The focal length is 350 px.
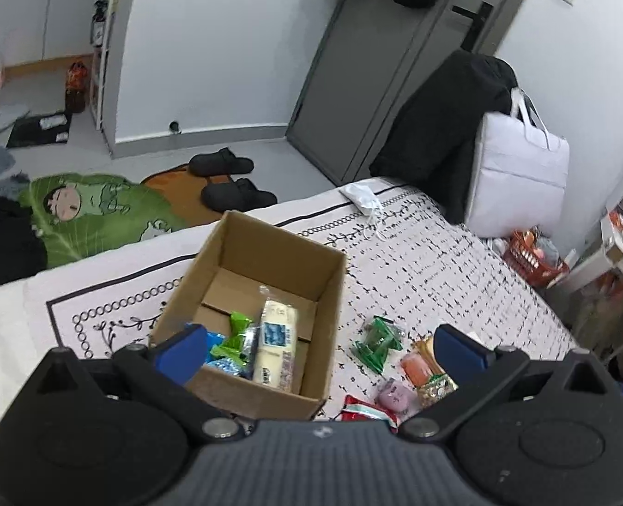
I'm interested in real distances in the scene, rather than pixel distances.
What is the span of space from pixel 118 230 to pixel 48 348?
2.555ft

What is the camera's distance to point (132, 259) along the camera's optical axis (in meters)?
0.403

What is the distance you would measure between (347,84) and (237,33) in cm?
55.0

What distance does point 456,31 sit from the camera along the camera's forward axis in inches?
38.78

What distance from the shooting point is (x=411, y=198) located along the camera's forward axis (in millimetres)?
735

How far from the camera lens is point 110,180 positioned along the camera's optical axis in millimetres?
1103

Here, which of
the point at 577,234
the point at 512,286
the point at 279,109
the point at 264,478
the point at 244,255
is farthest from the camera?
the point at 279,109

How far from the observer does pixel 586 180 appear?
81.0 centimetres

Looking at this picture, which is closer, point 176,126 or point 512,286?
point 512,286

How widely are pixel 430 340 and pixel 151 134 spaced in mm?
1308

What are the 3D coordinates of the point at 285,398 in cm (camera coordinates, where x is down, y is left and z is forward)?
(11.9, 2.2, 26.4)

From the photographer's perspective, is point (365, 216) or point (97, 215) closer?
point (365, 216)

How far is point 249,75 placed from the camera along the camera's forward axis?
4.447 feet

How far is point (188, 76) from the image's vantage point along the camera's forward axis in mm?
1175

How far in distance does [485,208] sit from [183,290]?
65.8 centimetres

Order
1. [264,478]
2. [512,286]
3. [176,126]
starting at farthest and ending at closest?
[176,126]
[512,286]
[264,478]

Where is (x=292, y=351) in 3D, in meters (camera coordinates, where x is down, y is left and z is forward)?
(0.105, 0.021, 0.358)

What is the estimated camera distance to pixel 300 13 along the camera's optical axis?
1.237 metres

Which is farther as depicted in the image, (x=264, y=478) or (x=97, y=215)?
(x=97, y=215)

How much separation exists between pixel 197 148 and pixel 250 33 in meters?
0.556

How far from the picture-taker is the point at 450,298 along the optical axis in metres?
0.550

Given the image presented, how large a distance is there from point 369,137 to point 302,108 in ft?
1.492

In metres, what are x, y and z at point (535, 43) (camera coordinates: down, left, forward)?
(-0.693, -0.738, 0.797)
